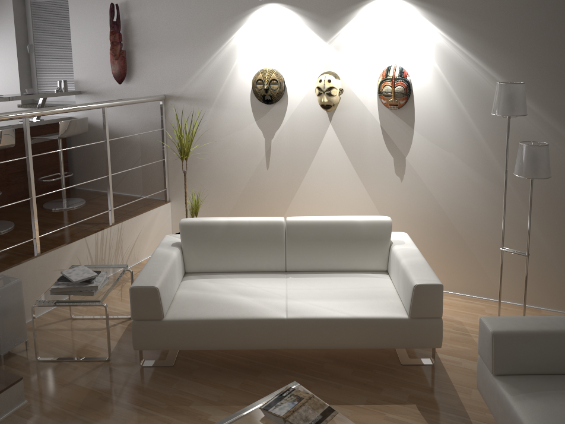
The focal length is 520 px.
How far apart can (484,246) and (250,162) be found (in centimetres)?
204

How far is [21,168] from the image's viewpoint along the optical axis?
5040 mm

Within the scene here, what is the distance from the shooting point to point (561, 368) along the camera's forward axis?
2.52m

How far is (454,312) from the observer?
3.91 meters

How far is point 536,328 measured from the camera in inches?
99.5

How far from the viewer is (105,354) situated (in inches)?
136

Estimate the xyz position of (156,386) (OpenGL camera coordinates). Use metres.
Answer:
(-0.71, -0.98, -3.13)

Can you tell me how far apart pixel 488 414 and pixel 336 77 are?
2.48 metres

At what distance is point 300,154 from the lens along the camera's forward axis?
443 cm

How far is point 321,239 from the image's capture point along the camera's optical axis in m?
3.59

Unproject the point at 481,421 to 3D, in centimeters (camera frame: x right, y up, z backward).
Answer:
(101, -105, -283)

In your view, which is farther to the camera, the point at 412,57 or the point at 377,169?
the point at 377,169

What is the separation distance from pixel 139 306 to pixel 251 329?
0.65 meters

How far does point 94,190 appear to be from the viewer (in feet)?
18.3

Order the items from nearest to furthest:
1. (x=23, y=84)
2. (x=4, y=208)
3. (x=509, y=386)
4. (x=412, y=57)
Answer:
(x=509, y=386) → (x=412, y=57) → (x=4, y=208) → (x=23, y=84)

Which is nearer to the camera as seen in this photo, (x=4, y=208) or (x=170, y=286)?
(x=170, y=286)

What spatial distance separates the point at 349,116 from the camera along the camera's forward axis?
4.14 meters

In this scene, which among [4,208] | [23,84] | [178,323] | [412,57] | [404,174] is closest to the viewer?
[178,323]

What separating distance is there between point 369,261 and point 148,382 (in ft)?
5.15

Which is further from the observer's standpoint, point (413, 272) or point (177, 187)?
point (177, 187)

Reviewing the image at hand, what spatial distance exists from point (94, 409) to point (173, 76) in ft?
9.63

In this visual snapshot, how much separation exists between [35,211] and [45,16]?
284 centimetres

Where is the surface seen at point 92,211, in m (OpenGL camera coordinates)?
(-1.77, 0.01, -4.87)
